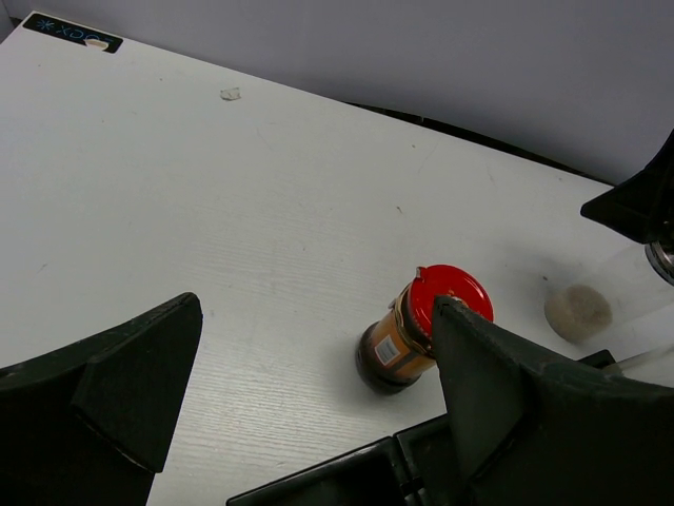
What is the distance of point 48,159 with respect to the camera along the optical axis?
423mm

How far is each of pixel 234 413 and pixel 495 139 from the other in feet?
1.90

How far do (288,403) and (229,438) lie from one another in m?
0.06

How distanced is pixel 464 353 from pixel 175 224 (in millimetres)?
374

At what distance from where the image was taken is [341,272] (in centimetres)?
44.7

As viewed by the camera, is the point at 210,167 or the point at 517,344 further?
the point at 210,167

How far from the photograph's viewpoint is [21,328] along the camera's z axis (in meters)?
0.34

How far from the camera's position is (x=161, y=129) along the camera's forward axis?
18.98 inches

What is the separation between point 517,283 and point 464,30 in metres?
0.33

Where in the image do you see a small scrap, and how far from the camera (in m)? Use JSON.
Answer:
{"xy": [230, 94], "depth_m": 0.542}

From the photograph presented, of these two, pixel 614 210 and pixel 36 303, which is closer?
pixel 36 303

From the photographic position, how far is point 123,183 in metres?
0.43

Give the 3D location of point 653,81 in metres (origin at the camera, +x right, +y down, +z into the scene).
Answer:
(0.434, -0.234, 0.548)

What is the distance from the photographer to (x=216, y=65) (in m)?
0.56

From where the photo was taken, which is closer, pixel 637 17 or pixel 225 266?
pixel 225 266

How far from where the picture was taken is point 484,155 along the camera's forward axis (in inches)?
24.23

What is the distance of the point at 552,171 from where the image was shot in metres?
0.64

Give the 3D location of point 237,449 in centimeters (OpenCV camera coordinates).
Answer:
(-7.5, 15.7, 33.5)
